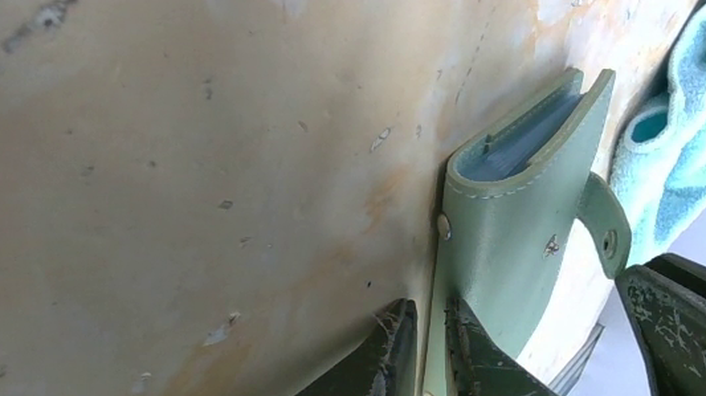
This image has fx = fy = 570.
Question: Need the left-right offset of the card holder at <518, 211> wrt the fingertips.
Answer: Just about 0.023 m right.

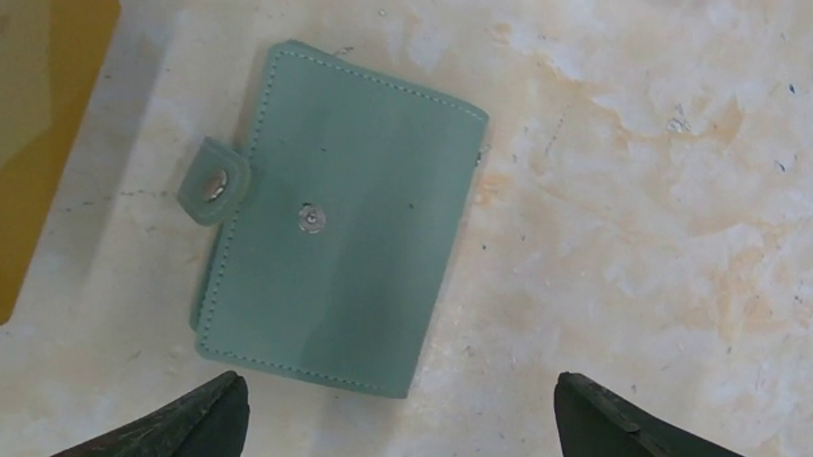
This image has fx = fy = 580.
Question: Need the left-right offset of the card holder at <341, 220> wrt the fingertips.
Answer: Just about 0.021 m left.

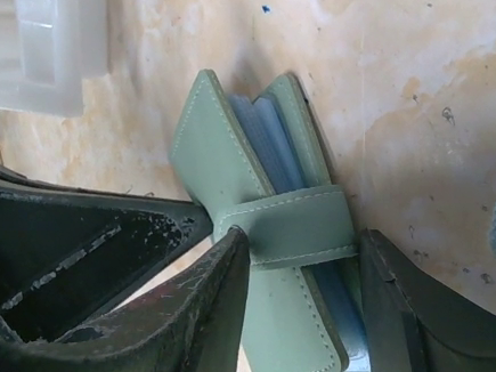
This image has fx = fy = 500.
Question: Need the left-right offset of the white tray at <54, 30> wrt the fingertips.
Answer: Just about 0.117 m left.

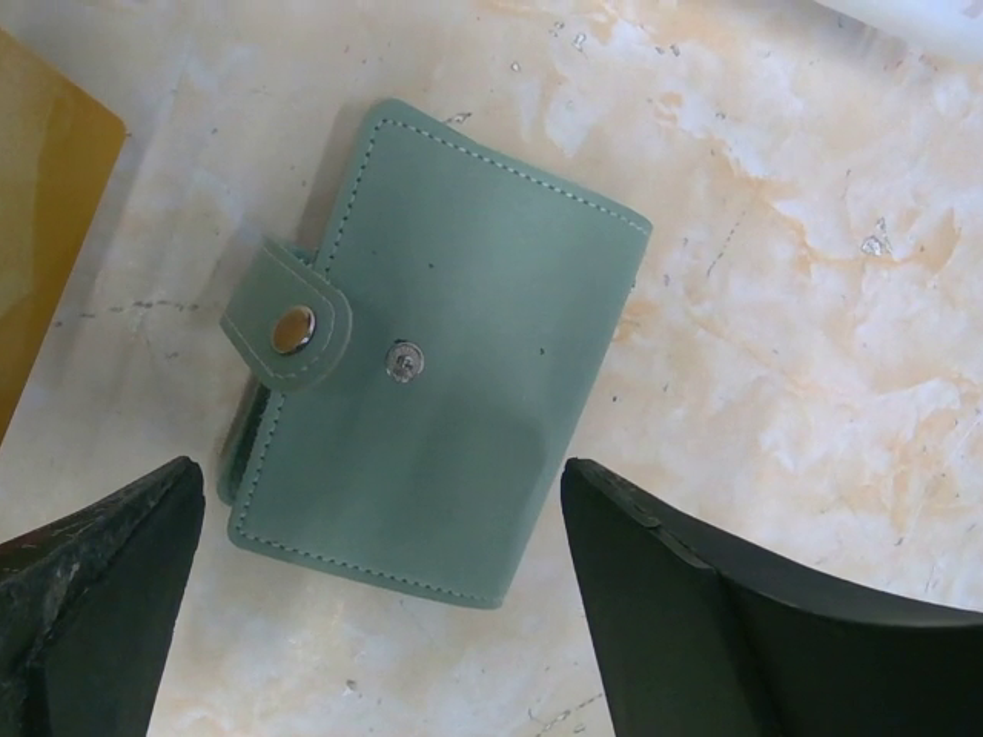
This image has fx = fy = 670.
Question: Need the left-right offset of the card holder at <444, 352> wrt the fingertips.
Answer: Just about 0.014 m right.

